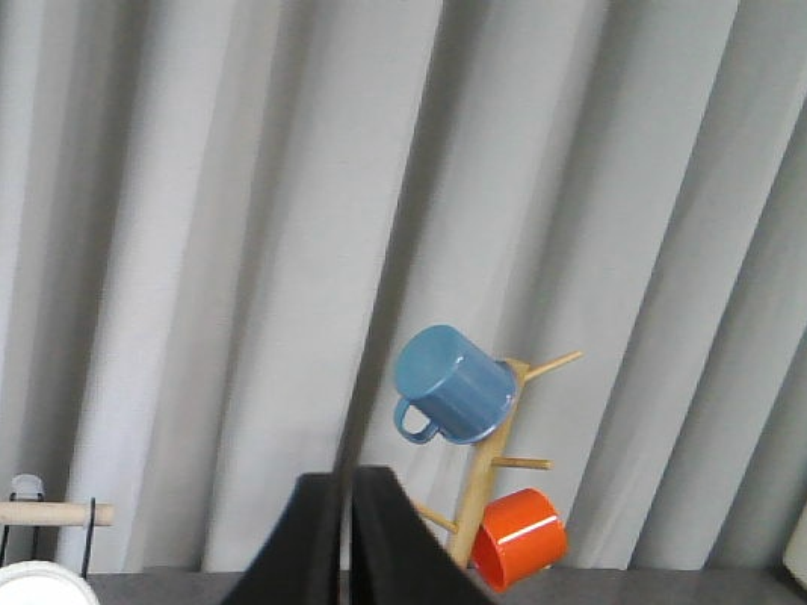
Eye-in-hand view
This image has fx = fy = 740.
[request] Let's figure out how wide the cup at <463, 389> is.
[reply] 9.3 centimeters
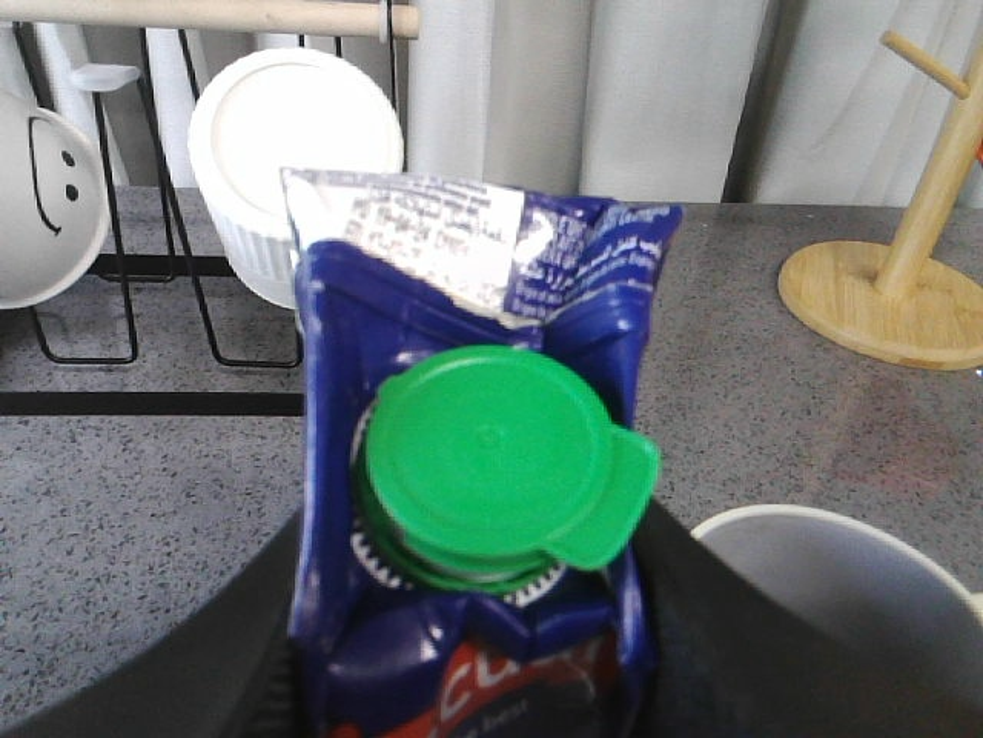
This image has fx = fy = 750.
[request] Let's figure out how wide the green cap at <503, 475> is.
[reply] 3.2 centimeters
